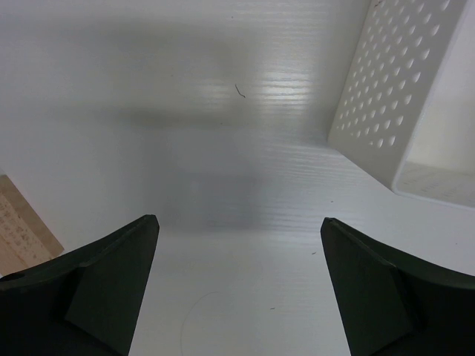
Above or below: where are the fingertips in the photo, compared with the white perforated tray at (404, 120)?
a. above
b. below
b
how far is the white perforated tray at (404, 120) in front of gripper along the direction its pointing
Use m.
0.017 metres.
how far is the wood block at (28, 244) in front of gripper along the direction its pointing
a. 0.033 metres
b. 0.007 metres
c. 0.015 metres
a
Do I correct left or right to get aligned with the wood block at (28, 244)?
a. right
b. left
b
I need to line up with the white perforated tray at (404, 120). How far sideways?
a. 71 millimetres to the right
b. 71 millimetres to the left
a
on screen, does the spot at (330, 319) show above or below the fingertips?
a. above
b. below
b
